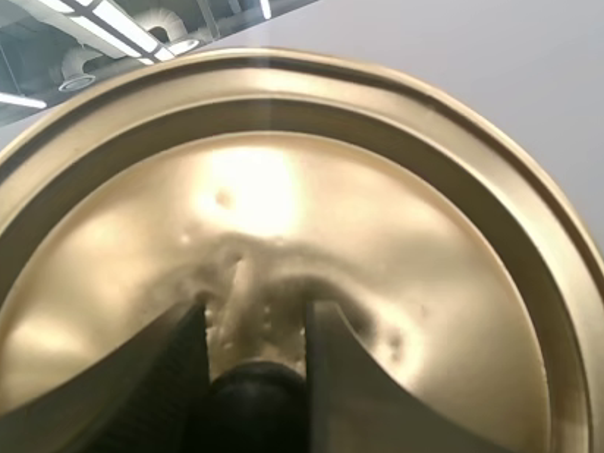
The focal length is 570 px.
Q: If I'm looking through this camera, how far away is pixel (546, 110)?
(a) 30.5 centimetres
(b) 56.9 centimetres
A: a
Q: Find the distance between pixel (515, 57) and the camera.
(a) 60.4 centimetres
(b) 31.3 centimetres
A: b
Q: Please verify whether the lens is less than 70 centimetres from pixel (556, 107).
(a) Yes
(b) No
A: a
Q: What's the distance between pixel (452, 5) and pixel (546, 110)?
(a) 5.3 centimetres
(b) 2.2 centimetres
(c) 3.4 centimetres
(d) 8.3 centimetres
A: d
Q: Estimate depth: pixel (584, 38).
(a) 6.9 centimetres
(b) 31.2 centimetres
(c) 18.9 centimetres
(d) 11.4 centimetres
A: b
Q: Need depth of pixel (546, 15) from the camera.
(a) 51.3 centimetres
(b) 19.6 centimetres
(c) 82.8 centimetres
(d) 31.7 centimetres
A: d
